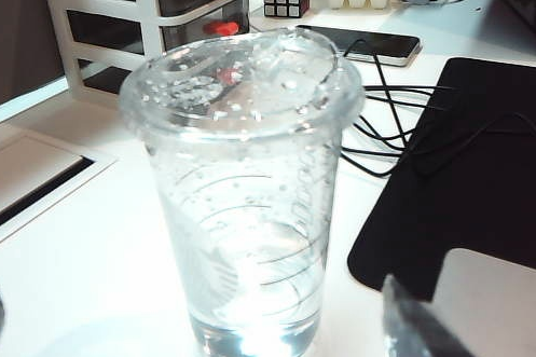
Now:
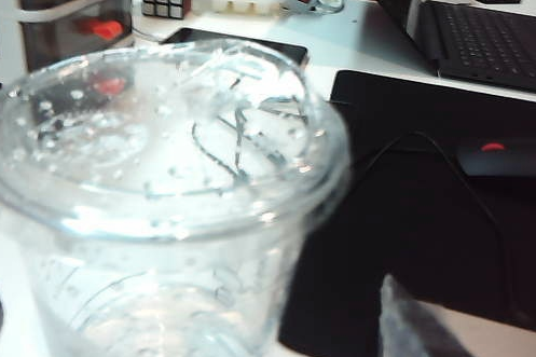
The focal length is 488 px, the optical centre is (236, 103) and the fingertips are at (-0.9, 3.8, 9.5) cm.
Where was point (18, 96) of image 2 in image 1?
[149, 68]
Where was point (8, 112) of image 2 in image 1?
[141, 77]
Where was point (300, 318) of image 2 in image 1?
[367, 254]
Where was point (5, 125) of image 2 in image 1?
[139, 84]
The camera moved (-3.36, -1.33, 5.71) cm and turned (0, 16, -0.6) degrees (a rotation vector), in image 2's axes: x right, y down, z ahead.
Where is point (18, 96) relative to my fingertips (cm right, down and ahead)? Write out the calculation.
Same point in image 1: (149, 68)
Lens distortion: small
Without the rotation = (149, 68) rotated by (0, -16, 0.6) degrees = (-3, 63)
Parallax in y = 63 - 96 = -33 px
Pixels from centre = 63 - 103 = -40 px
Depth = (focal length × move down - pixels from centre × move ahead) / parallax = (488 × (-1.33) - (-40) × 5.71) / (-33) = (-649.04 - (-228.4)) / (-33) = -420.64 / (-33) = 12.7 cm
Right of the camera = (x - centre x) × depth / focal length = (18 - 236) × 12.7 / 488 = -5.7 cm
Down from the camera = (y - centre y) × depth / focal length = (96 - 103) × 12.7 / 488 = -0.2 cm
Offset = (right, down, depth) - fingertips = (-5.7, -0.2, 12.7) - (-0.9, 3.8, 9.5) = (-4.8, -4.0, 3.2) cm
Between the fingers? no
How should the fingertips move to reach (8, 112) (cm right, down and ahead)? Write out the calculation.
Same point in image 1: (141, 77)
Lens distortion: small
Without the rotation = (141, 77) rotated by (0, -16, 0.6) degrees = (-12, 72)
Parallax in y = 72 - 112 = -40 px
Pixels from centre = 72 - 103 = -31 px
Depth = (focal length × move down - pixels from centre × move ahead) / parallax = (488 × (-1.33) - (-31) × 5.71) / (-40) = (-649.04 - (-177.01)) / (-40) = -472.03 / (-40) = 11.8 cm
Right of the camera = (x - centre x) × depth / focal length = (8 - 236) × 11.8 / 488 = -5.5 cm
Down from the camera = (y - centre y) × depth / focal length = (112 - 103) × 11.8 / 488 = 0.2 cm
Offset = (right, down, depth) - fingertips = (-5.5, 0.2, 11.8) - (-0.9, 3.8, 9.5) = (-4.6, -3.6, 2.3) cm
Between the fingers? no
